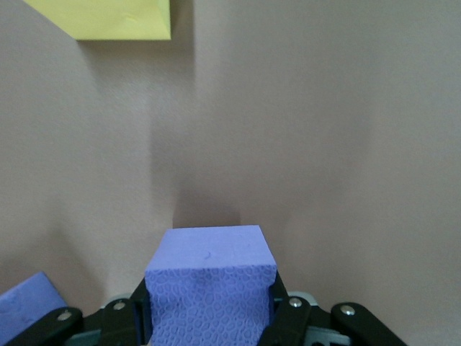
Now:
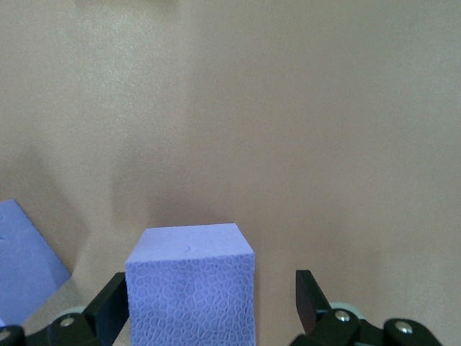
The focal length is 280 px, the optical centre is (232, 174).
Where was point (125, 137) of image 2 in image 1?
[140, 216]
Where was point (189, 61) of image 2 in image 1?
[201, 146]
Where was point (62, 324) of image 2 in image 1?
on the gripper
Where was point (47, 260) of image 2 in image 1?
hidden
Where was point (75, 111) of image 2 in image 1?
[95, 192]
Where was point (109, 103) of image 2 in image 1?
[126, 185]
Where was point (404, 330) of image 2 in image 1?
on the gripper
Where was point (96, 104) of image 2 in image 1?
[114, 186]
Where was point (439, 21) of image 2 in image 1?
out of view
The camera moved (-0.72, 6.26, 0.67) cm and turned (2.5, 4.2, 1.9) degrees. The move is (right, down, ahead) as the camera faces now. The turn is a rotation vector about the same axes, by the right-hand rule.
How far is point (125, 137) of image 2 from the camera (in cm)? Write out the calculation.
In image 1: (140, 216)
Lens distortion: small
Corrected for the turn = (140, 216) rotated by (-2.5, -4.2, -1.9) degrees = (118, 233)
Parallax in y = 233 - 137 = 96 px
Pixels from centre = 233 - 174 = 59 px
Depth = (focal length * move down - pixels from centre * move ahead) / parallax = (280 * 6.26 - 59 * 0.67) / 96 = (1752.8 - 39.53) / 96 = 1713.27 / 96 = 17.8 cm
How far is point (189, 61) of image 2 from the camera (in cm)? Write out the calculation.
In image 1: (201, 146)
Lens distortion: small
Corrected for the turn = (201, 146) rotated by (-2.5, -4.2, -1.9) degrees = (179, 159)
Parallax in y = 159 - 61 = 98 px
Pixels from centre = 159 - 174 = -15 px
Depth = (focal length * move down - pixels from centre * move ahead) / parallax = (280 * 6.26 - (-15) * 0.67) / 98 = (1752.8 - (-10.05)) / 98 = 1762.85 / 98 = 18.0 cm
